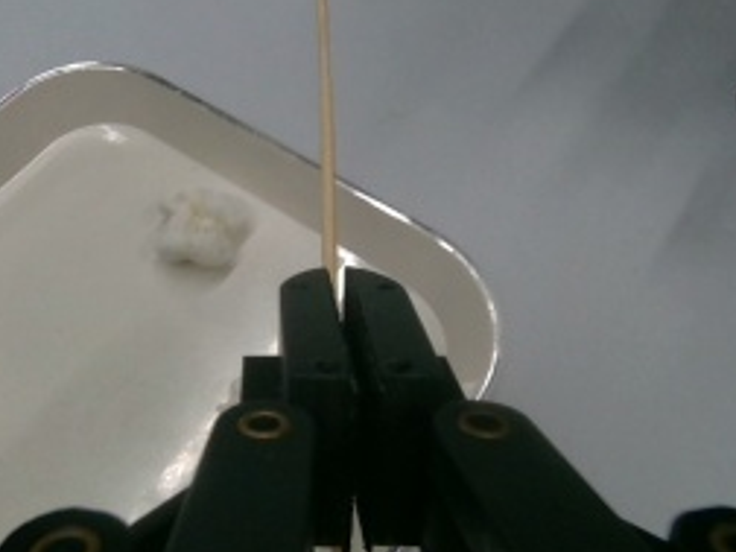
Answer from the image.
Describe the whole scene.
A black gripper reaches in from the bottom of the view, with a thin wooden stick extending up from between its closed jaws. Behind it is a shallow cream tray with rounded corners and a shiny rim, holding a small fluffy white clump. The tray rests on a plain grey surface with soft shadows at the upper right.
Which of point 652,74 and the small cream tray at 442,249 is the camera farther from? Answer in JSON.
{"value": "point 652,74"}
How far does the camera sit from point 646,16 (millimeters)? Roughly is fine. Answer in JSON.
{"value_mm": 245}
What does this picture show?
It shows a black gripper with a thin wooden stick at its jaws, over a cream tray with a fluffy white clump in it.
